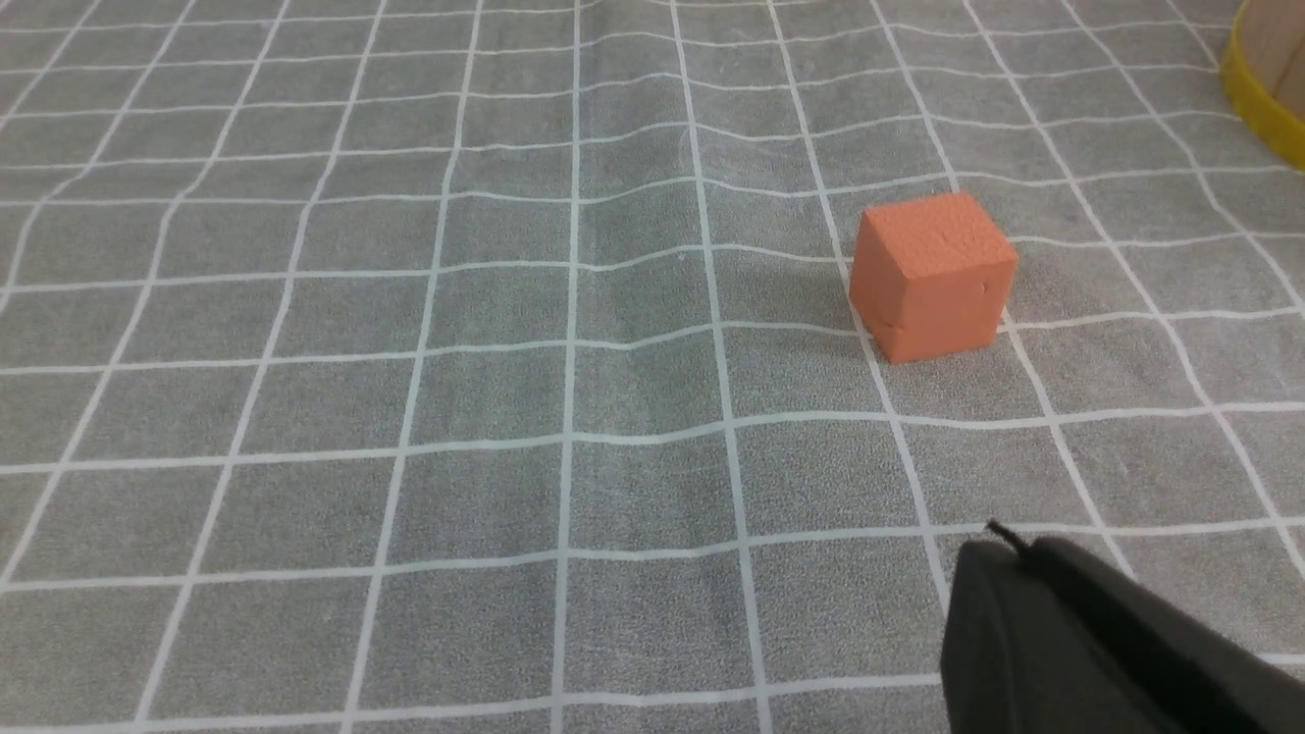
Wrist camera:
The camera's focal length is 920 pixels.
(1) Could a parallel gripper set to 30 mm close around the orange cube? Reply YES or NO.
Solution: NO
